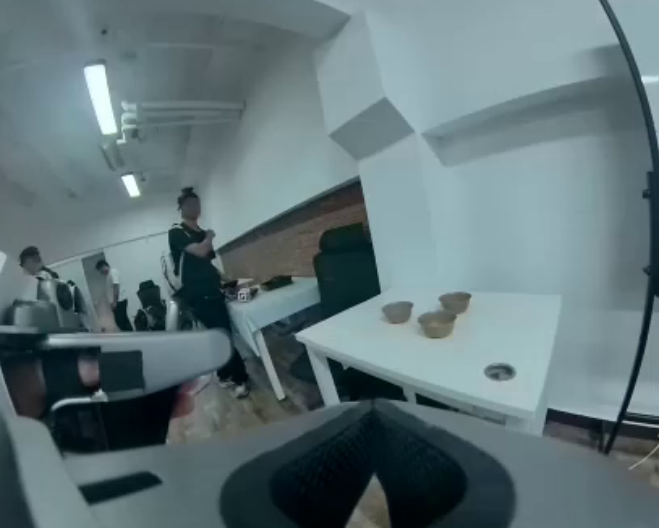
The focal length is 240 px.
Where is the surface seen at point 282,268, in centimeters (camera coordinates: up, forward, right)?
(-4.3, 274.4, -52.5)

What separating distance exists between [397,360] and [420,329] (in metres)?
0.172

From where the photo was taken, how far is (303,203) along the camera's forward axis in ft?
6.442

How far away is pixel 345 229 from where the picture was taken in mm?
1551

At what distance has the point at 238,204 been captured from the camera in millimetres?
3103

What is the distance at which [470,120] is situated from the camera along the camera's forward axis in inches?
32.16

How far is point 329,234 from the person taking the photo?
5.176ft

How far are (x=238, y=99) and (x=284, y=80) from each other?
3.634 feet

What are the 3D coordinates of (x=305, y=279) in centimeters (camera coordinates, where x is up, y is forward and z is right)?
(-13.4, 216.8, -21.6)

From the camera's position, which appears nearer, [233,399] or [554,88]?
[554,88]

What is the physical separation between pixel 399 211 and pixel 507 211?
0.488m

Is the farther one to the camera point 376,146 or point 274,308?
point 274,308

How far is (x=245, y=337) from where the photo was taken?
1754 mm

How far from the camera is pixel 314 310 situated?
1879 mm

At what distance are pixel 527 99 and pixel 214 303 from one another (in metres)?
2.275

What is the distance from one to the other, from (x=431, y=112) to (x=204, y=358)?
1.133 metres

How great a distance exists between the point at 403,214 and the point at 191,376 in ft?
3.589

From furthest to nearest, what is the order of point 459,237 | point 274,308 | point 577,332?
point 274,308, point 459,237, point 577,332

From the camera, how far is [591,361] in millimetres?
607

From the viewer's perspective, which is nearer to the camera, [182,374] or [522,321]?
[182,374]

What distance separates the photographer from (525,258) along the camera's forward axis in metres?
0.813

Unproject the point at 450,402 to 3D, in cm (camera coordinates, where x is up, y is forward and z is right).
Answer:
(-28.4, 41.0, 24.0)

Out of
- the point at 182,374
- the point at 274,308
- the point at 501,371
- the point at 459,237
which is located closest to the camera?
the point at 182,374
